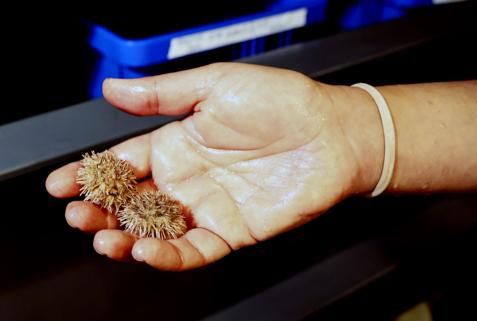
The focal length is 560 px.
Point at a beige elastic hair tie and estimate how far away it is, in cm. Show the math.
Location: (386, 140)
Endpoints: (375, 88), (386, 186)
Span in the image = sqrt((386 - 375)**2 + (186 - 88)**2) = 99 px
True span ~ 5.8 cm
Depth = focal length * true span / span in the image = 560 * 5.8 / 99 = 32.8 cm
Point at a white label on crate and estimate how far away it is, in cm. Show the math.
Location: (236, 33)
Endpoints: (167, 52), (305, 16)
Span in the image = sqrt((305 - 167)**2 + (52 - 16)**2) = 143 px
True span ~ 9.8 cm
Depth = focal length * true span / span in the image = 560 * 9.8 / 143 = 38.4 cm
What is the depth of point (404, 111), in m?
0.34
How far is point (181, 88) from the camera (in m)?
0.32
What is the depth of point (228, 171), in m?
0.34
